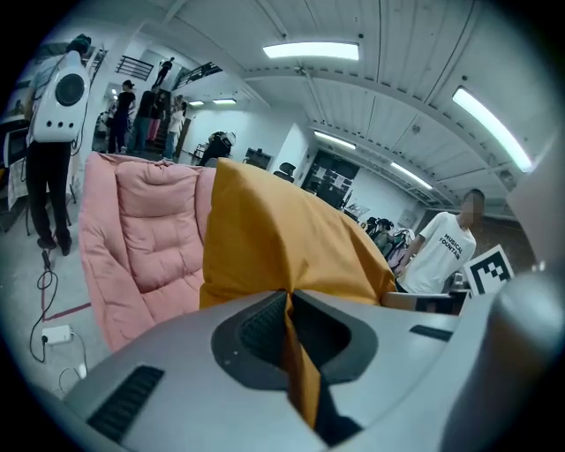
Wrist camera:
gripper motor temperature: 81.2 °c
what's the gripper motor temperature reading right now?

the gripper motor temperature reads 81.2 °c.

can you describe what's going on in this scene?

a gripper is holding a yellow-orange piece of fabric in a big indoor space with bright strip lights on the ceiling. a padded pink chair sits behind it, and several people are standing around the room. there's also a white robot-like figure with dark legs off to the left.

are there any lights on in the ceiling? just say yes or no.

yes

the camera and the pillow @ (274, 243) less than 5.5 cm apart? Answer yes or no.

no

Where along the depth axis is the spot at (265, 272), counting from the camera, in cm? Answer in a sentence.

The distance from the camera to the spot at (265, 272) is 11 cm.

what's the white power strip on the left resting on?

the white power strip is resting on the floor.

